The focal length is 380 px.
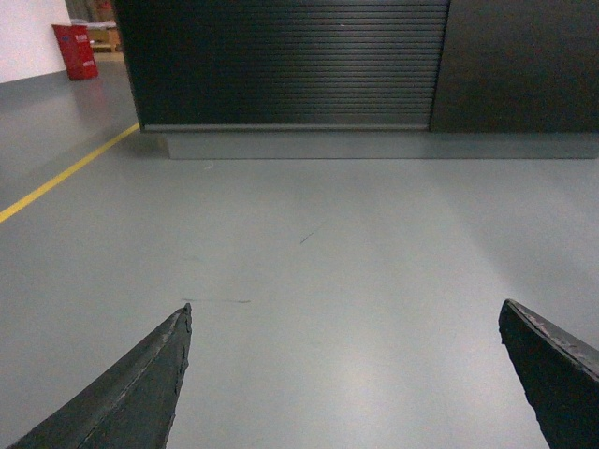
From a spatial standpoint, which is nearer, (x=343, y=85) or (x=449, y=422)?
(x=449, y=422)

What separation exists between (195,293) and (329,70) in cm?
111.5

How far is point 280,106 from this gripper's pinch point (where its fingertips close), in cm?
169.9

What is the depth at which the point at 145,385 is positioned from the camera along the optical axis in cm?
7.6

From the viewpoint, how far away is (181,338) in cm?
9.1

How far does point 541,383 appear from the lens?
8.2cm

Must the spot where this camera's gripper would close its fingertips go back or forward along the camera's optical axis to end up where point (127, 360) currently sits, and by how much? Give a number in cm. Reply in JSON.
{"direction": "back", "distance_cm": 2.3}

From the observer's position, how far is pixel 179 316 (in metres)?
0.093

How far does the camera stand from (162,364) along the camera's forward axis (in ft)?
0.268

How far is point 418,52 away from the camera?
1555 millimetres

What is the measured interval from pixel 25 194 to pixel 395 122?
1.622 meters

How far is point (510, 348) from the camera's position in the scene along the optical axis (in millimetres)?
97

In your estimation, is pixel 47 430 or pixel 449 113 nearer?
pixel 47 430

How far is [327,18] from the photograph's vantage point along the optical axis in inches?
59.18

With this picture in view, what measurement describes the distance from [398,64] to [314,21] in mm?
391

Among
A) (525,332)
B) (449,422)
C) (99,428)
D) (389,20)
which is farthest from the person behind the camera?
(389,20)

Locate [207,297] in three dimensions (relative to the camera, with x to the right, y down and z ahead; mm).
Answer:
(-268, 178, 1005)

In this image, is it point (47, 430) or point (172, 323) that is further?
point (172, 323)

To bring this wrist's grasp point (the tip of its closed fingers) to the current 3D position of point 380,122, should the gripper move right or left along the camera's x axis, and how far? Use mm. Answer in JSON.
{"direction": "right", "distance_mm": 322}

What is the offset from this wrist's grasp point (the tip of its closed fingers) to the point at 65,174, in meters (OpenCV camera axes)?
(-1.137, -0.291, 1.644)

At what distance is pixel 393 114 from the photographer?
5.543 ft

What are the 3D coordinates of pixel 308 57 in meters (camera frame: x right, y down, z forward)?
(0.003, -0.737, 1.584)

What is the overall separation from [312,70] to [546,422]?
1.697 m

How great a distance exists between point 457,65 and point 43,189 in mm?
1826

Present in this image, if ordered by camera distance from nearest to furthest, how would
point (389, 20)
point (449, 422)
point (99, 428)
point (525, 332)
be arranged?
point (99, 428)
point (525, 332)
point (449, 422)
point (389, 20)

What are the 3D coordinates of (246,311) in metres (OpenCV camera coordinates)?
(-0.156, 0.206, 0.962)

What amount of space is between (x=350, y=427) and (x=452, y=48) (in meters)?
1.474
